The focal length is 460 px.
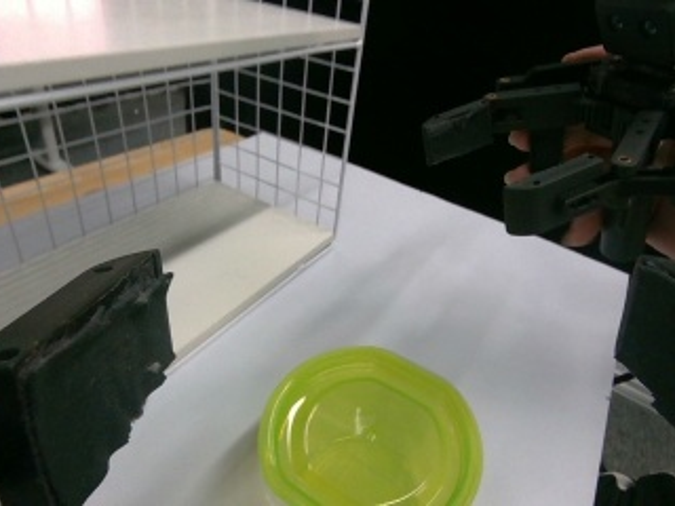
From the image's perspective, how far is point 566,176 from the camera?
0.563 ft

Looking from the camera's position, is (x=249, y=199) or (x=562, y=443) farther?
(x=249, y=199)

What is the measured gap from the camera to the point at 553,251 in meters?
0.490

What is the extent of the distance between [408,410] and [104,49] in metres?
0.214

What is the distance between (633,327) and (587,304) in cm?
38.2

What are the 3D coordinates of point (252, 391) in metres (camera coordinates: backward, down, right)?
(-0.300, 0.090, -0.056)

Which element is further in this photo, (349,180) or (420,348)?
(349,180)

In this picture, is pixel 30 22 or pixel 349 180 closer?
pixel 30 22

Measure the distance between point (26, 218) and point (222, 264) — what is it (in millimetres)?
195

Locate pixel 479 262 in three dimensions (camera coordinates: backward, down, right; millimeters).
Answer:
(-455, 9, 143)

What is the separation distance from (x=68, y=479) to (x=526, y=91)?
25.3cm

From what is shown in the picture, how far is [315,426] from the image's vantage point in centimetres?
21.8

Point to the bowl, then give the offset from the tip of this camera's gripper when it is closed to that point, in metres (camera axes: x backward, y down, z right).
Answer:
[372,433], offset (-0.107, 0.080, 0.004)

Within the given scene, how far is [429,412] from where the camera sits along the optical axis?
23.3 centimetres

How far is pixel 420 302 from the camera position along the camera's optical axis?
1.292 ft

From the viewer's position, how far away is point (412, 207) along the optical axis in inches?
20.92

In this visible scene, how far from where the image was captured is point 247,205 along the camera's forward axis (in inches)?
18.15

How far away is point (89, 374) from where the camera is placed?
0.066m
